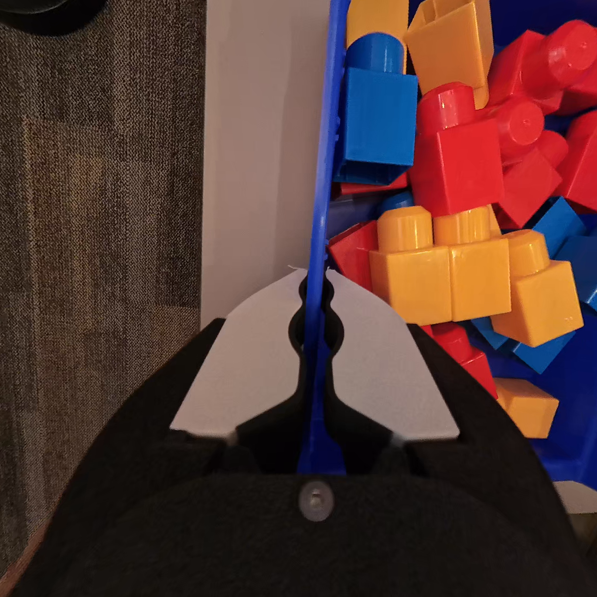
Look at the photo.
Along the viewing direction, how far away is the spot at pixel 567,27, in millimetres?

128

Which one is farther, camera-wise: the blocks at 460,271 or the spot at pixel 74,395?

spot at pixel 74,395

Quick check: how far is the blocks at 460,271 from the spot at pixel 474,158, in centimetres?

5.2

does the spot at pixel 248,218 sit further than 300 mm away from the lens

no

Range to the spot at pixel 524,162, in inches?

5.8

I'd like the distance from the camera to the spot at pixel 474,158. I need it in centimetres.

13.1

